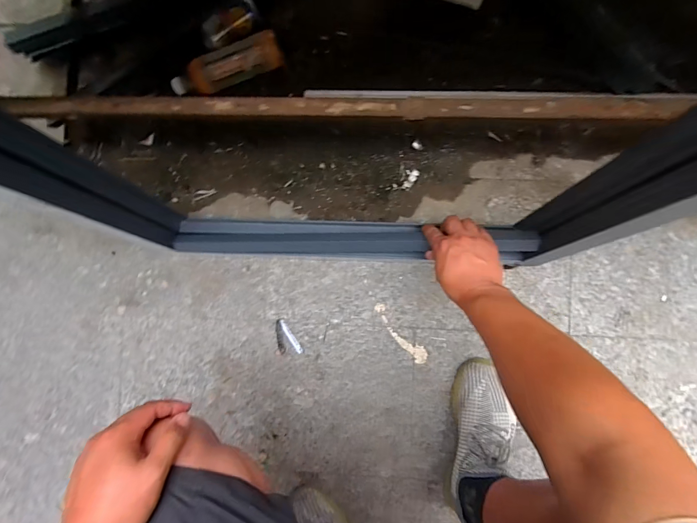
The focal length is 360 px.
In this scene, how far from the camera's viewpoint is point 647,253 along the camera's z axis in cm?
68.7

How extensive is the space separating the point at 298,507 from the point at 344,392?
22.6 centimetres

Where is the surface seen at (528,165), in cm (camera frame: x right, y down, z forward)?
(35.0, -18.6, 69.6)

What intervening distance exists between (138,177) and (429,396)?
0.750 metres

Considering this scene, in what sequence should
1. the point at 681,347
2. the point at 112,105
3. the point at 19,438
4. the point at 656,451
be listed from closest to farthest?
1. the point at 656,451
2. the point at 112,105
3. the point at 681,347
4. the point at 19,438

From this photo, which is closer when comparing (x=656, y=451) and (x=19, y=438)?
(x=656, y=451)

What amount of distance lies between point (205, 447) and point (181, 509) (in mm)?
69

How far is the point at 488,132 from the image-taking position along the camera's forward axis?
0.704 m

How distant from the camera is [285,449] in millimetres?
723

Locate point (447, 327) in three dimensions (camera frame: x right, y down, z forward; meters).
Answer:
(0.195, 0.129, 0.703)

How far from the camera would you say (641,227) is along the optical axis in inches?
16.53

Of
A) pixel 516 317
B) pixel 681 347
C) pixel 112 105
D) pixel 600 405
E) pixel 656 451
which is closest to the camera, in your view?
pixel 656 451

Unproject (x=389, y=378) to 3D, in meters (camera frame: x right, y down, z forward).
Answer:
(0.082, 0.232, 0.707)

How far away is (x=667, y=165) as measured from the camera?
14.07 inches

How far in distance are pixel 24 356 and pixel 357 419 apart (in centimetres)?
71.2

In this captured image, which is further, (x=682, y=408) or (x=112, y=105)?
(x=682, y=408)

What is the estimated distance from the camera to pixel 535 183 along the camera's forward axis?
0.698 m

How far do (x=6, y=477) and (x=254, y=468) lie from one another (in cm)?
67.7

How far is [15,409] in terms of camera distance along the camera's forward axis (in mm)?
752

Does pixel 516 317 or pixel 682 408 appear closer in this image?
pixel 516 317

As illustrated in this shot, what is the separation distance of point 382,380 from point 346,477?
205mm

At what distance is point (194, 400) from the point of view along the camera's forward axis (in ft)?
2.384

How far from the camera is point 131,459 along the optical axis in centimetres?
35.5
